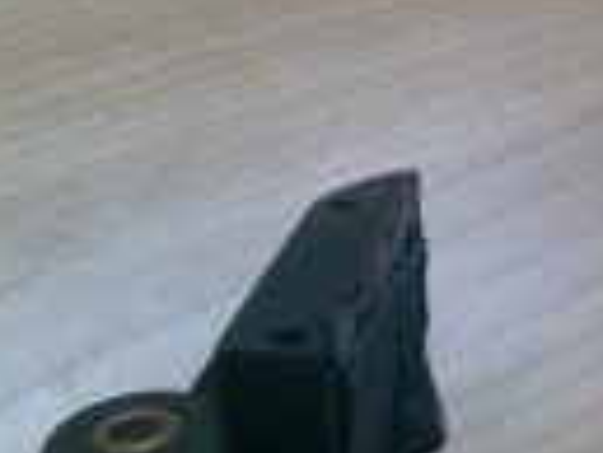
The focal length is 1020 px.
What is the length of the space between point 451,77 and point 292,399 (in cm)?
9.8

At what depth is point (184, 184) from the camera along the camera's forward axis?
0.151 m

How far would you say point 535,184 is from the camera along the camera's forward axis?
0.511 feet

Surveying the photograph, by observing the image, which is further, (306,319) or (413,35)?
(413,35)

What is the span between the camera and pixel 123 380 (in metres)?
0.140

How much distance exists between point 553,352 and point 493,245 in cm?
1.9

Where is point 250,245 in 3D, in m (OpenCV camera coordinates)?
(-0.006, 0.003, 0.149)

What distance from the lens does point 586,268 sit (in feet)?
0.496

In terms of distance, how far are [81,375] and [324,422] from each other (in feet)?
0.240

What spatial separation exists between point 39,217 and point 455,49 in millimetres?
66

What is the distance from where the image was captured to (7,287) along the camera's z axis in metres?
0.144

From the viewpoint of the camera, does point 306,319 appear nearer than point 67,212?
Yes

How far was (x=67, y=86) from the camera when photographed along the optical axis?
15.6 centimetres

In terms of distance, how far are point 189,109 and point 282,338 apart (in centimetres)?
8.6

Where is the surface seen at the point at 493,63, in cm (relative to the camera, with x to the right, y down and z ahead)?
(3.1, -2.7, 16.3)

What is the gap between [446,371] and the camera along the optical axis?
0.470 feet

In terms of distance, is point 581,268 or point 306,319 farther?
point 581,268

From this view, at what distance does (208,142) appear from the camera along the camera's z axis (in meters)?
0.154

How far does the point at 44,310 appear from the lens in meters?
0.143

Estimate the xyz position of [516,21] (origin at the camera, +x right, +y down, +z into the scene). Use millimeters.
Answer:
(36, -34, 167)
